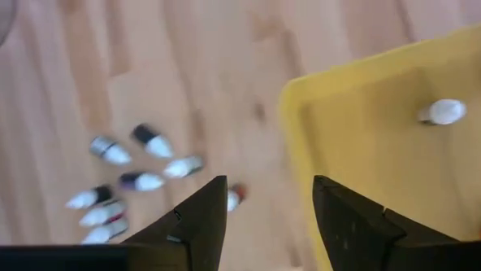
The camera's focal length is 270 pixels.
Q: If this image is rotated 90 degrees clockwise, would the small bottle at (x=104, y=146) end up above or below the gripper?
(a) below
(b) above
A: b
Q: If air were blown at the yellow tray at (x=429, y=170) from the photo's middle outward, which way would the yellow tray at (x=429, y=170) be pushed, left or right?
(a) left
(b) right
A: b
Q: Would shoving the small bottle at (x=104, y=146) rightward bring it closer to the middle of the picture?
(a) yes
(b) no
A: a
